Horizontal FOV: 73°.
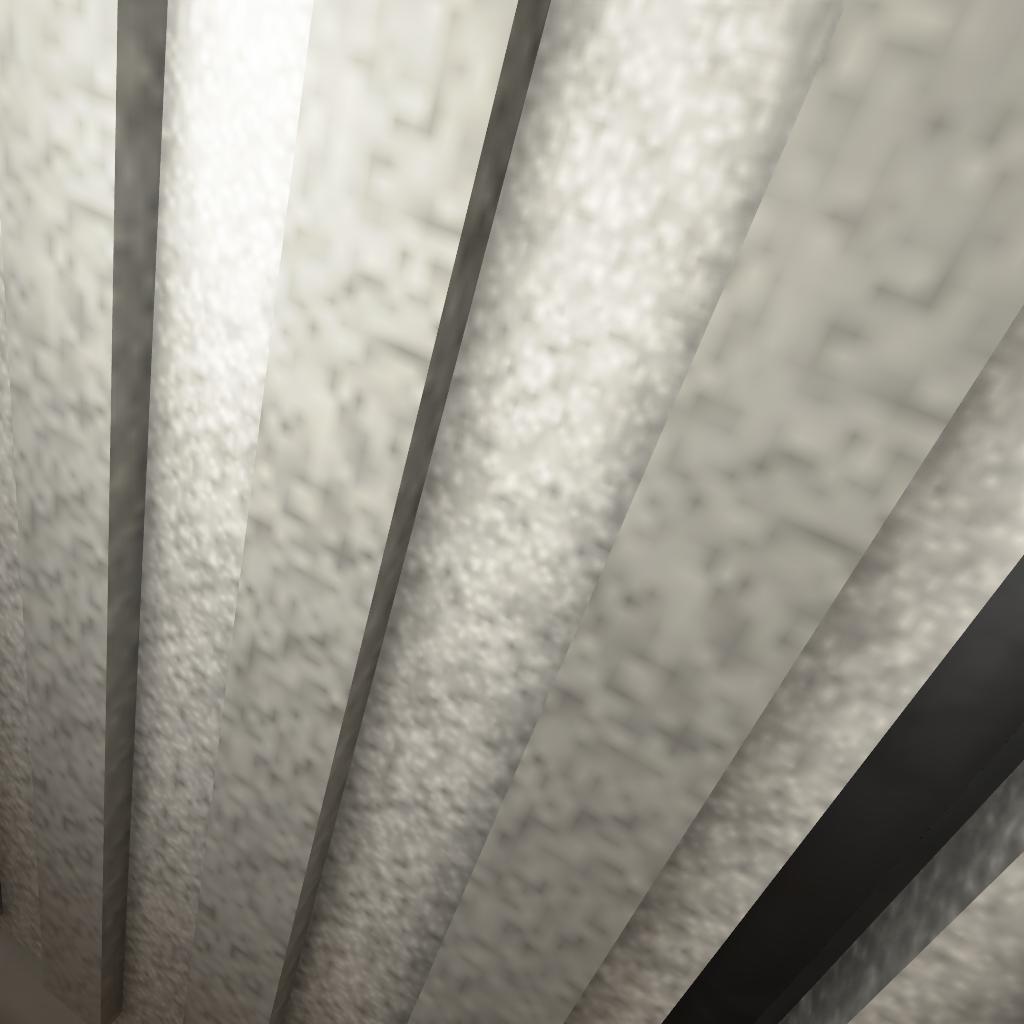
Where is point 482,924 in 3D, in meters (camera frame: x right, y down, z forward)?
(-0.010, 0.142, 0.236)

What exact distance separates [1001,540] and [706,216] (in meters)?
0.094

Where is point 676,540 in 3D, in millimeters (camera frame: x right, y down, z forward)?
(39, 7, 160)

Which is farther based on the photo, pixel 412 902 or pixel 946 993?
pixel 412 902

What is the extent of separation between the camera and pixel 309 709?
23.5cm

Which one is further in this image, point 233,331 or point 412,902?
point 412,902

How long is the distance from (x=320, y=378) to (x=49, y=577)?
170 millimetres

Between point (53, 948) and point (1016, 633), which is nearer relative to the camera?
point (1016, 633)

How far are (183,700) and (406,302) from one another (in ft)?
0.696

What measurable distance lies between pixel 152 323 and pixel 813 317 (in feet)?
0.659

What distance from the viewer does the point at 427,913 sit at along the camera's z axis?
271mm

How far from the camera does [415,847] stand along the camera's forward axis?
0.260 m

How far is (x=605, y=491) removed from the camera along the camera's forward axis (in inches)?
7.09

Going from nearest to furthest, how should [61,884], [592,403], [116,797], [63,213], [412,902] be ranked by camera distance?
[592,403] < [63,213] < [412,902] < [116,797] < [61,884]

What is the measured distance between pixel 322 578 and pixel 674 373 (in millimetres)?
121

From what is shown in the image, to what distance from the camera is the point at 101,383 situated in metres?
0.223

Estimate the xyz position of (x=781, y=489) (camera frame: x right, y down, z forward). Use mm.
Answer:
(58, -5, 147)

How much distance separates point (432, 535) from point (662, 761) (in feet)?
0.299

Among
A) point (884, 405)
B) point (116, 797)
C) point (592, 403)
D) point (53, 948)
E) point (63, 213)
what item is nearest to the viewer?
point (884, 405)

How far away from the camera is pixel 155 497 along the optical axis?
0.834ft

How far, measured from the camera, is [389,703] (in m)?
0.240

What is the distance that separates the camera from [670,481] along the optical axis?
0.156 metres

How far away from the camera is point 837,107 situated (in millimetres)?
121
